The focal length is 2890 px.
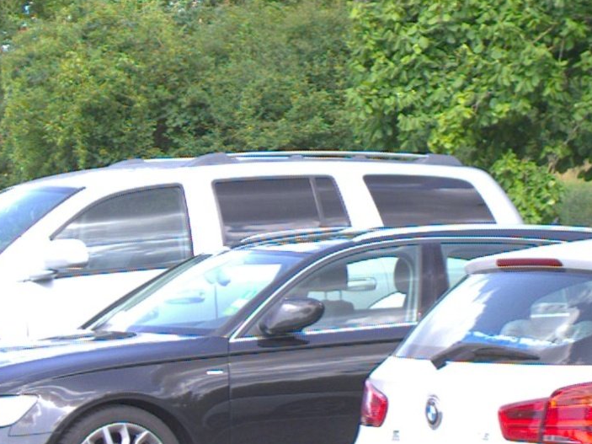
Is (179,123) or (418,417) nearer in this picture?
(418,417)

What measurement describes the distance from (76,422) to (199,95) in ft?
64.3

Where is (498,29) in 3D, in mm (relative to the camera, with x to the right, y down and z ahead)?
(1586, -1497, 22857)

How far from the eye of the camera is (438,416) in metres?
9.31

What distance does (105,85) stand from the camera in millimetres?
31994

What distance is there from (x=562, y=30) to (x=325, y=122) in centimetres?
864

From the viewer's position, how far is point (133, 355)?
1334cm

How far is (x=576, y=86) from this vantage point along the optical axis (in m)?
22.2

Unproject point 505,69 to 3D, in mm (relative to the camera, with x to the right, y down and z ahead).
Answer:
(1611, -1166, 22388)

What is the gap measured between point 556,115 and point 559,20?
35.0 inches

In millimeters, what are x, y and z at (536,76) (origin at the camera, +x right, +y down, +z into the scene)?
(1837, -1102, 22227)

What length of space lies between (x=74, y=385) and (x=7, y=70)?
2612 centimetres

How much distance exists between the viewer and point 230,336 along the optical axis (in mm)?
13403

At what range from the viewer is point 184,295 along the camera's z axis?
48.6 ft

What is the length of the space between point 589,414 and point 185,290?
6283 millimetres

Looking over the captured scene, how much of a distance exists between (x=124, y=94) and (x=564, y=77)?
33.2ft

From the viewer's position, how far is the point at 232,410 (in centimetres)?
1321

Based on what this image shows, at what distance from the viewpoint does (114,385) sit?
1294cm

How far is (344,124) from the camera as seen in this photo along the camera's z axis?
30.5m
